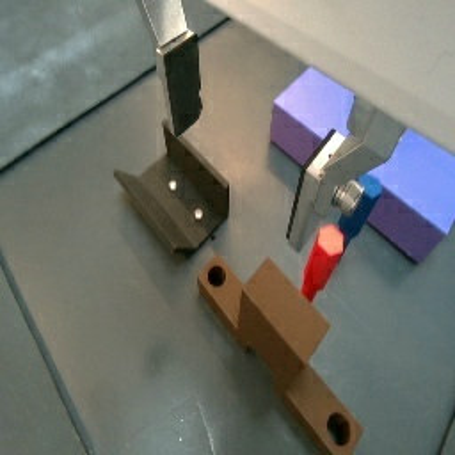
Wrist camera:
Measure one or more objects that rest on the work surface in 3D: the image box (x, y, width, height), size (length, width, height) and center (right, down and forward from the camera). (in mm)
- brown block with holes: [238, 259, 91, 132], [58, 33, 100], [40, 73, 245] mm
- black metal bracket: [114, 123, 115, 131], [119, 86, 47], [-70, -31, 345] mm

